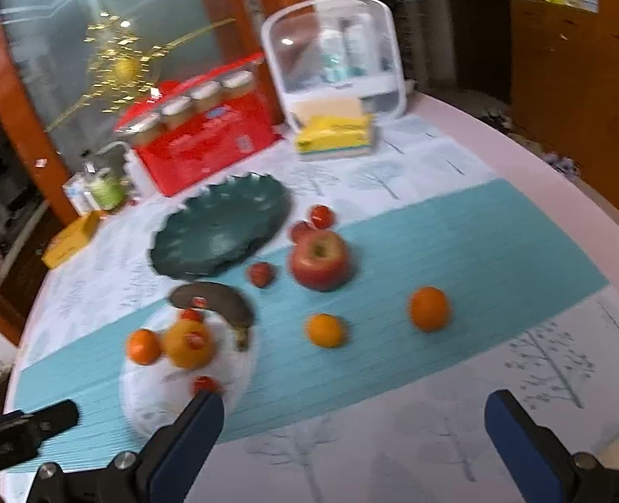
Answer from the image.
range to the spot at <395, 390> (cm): 25
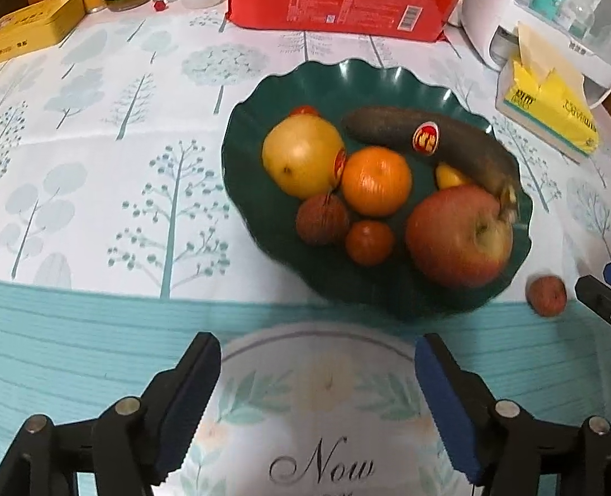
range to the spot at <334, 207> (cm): 20
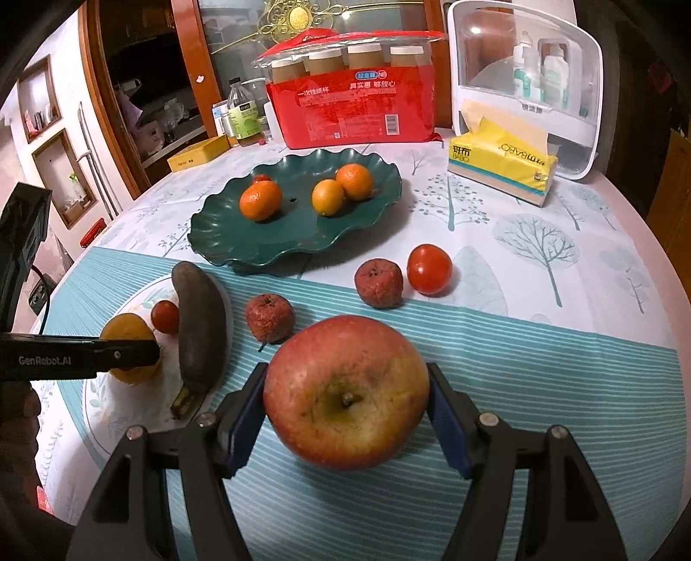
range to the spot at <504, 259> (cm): 19
